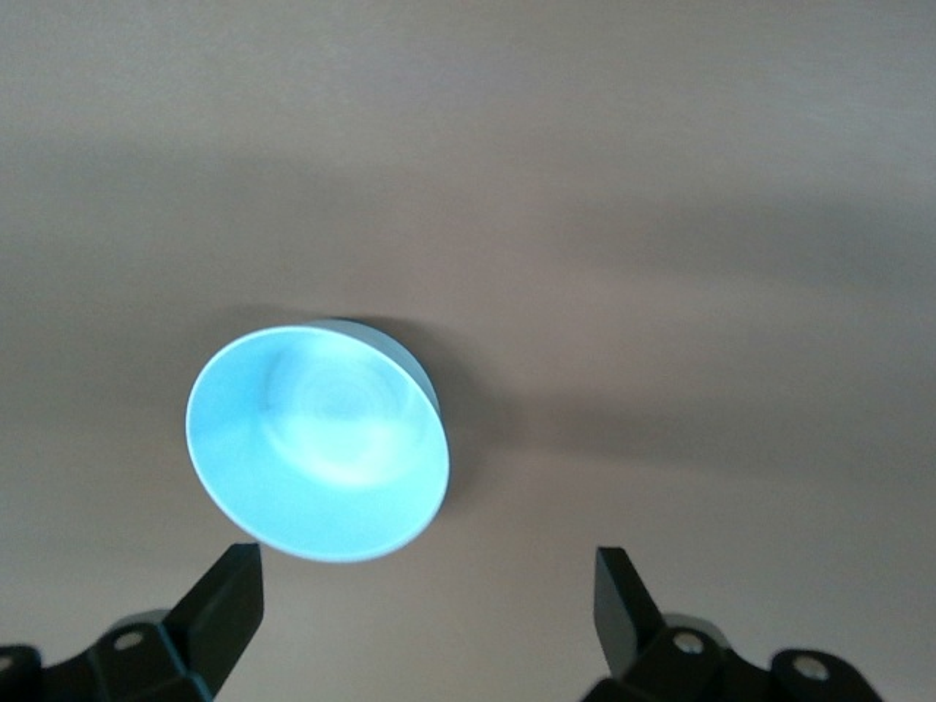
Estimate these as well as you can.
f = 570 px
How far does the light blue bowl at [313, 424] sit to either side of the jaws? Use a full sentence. With respect to the gripper tips, the lateral displacement of the light blue bowl at [313, 424] is 69 mm to the left.
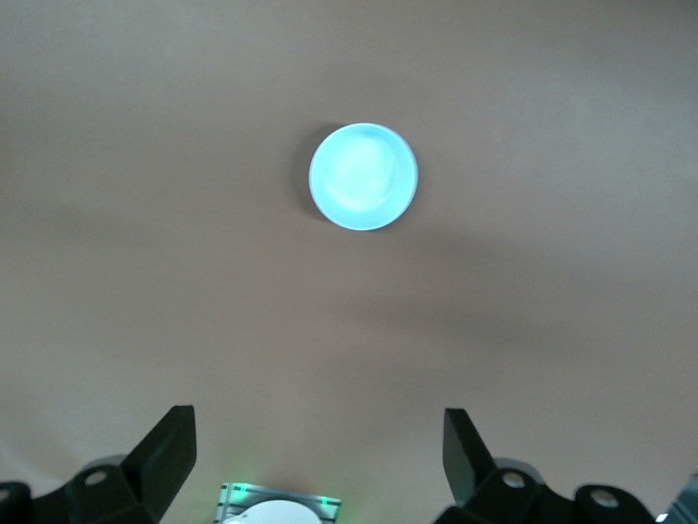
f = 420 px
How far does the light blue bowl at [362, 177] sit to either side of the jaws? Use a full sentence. With respect to the gripper tips, the lateral displacement of the light blue bowl at [362, 177] is 27 mm to the right.
